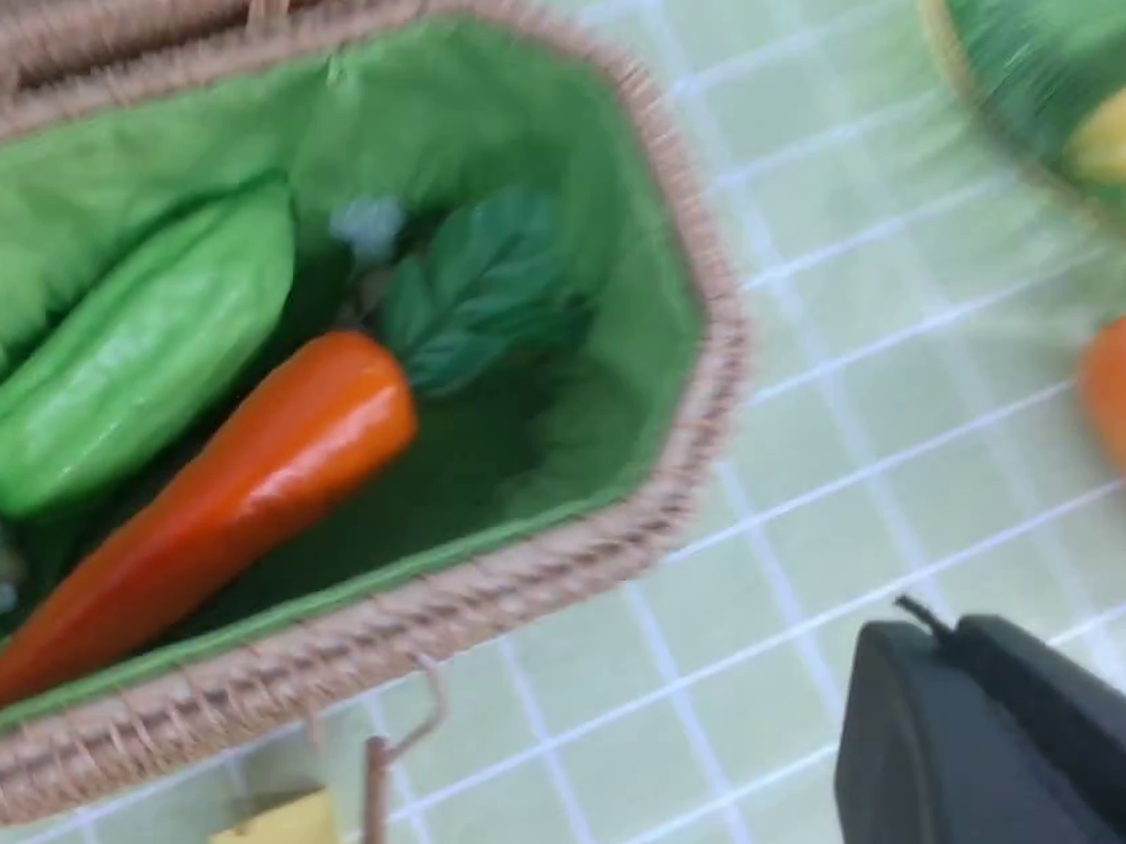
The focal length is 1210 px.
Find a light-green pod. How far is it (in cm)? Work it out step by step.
Location: (132, 347)
Edges: (85, 295), (203, 413)
Apparent size = √((203 − 85)² + (413 − 295)²) = 167 px
Real size ≈ 4.8 cm
Depth = focal length × real size ÷ apparent size = 1210 × 4.8 ÷ 167 = 34.8 cm
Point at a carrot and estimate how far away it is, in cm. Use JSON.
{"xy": [212, 510], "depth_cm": 33.2}
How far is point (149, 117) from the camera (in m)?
0.306
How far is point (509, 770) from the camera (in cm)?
39.2
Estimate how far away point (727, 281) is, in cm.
30.8
